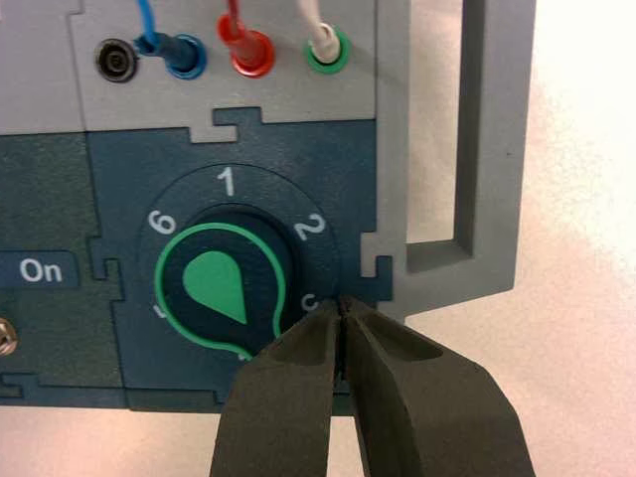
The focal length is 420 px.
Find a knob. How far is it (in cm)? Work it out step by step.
Location: (217, 286)
Opposite edges: (156, 266), (287, 294)
Size in the image = sqrt((287 - 156)^2 + (294 - 266)^2) = 134 px
Real size: about 4.1 cm
Distance from the camera = focal length * real size / size in the image = 420 * 4.1 / 134 = 12.9 cm
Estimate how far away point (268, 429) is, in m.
0.070
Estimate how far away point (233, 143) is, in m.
0.141
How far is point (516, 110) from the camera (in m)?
0.131
